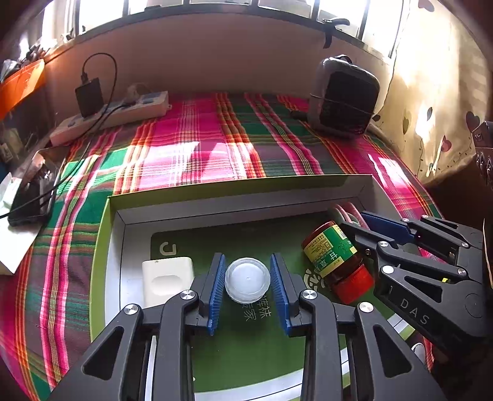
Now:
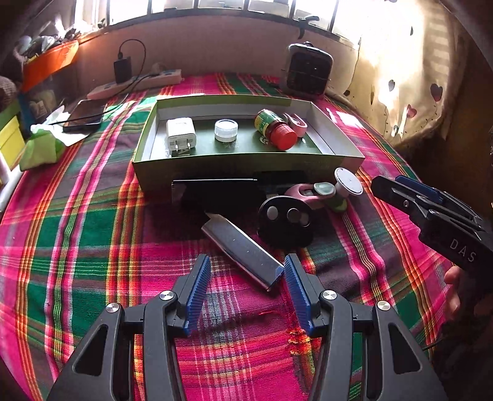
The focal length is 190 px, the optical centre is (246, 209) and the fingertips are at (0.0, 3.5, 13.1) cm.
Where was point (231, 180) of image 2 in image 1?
out of view
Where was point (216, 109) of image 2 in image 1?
[225, 203]
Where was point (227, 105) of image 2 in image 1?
[243, 198]
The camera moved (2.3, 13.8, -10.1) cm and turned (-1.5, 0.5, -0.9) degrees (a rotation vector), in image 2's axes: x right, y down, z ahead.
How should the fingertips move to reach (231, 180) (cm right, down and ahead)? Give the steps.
Match in image 1: out of view, so can't triangulate
Estimated depth ≈ 14.3 cm
Right of the camera = (x − centre x) × depth ÷ focal length = (231 − 246) × 14.3 ÷ 190 = -1.1 cm
Down from the camera = (y − centre y) × depth ÷ focal length = (180 − 209) × 14.3 ÷ 190 = -2.2 cm
Offset = (right, down, depth) − fingertips = (-1.1, -2.2, 14.3) − (0.0, 3.5, 13.1) = (-1.1, -5.7, 1.2) cm
Between the fingers? no
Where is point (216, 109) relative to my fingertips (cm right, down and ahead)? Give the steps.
Match in image 1: (225, 203)
Lens distortion: too large to triangulate
Estimated depth ≈ 24.6 cm
Right of the camera ≈ -4.3 cm
Down from the camera ≈ -14.5 cm
Offset = (right, down, depth) − fingertips = (-4.3, -14.5, 24.6) − (0.0, 3.5, 13.1) = (-4.3, -18.0, 11.5) cm
Between the fingers? no
